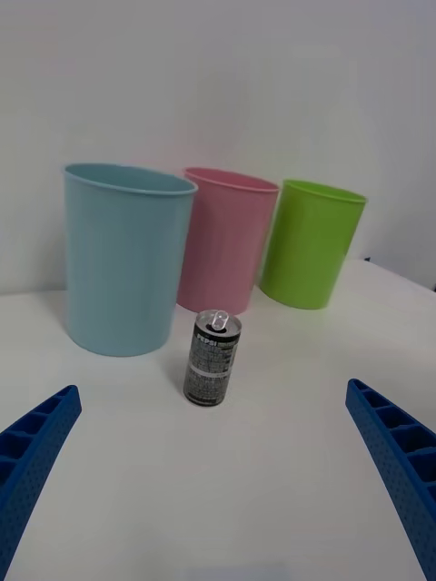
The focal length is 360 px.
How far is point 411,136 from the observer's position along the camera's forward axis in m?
0.90

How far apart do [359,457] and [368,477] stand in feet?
0.08

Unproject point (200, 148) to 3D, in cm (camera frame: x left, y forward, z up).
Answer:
(2.8, 61.8, 25.0)

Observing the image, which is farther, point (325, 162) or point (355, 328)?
point (325, 162)

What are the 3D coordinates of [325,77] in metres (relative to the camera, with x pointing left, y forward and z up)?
(-0.211, 0.683, 0.415)

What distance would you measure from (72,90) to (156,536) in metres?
0.53

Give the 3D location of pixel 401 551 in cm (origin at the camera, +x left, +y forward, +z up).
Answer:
(-15.8, 30.2, -22.1)

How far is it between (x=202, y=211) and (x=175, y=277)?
4.97 inches

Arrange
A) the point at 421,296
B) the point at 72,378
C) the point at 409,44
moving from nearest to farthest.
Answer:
the point at 72,378 < the point at 409,44 < the point at 421,296

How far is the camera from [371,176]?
893mm

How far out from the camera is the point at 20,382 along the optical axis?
403 millimetres

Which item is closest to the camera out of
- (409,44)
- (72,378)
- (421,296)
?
(72,378)

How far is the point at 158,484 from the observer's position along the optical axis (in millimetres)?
319

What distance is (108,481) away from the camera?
313mm

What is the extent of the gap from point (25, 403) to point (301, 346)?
40.0 centimetres

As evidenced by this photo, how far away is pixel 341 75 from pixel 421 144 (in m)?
0.38

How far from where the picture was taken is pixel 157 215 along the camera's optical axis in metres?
0.40

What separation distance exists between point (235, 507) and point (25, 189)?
0.48 meters

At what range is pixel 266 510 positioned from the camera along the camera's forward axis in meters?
0.31

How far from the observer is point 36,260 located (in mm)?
558

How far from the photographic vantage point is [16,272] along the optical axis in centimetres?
54.9

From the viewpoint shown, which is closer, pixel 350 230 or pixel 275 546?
pixel 275 546

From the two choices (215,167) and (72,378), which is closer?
(72,378)
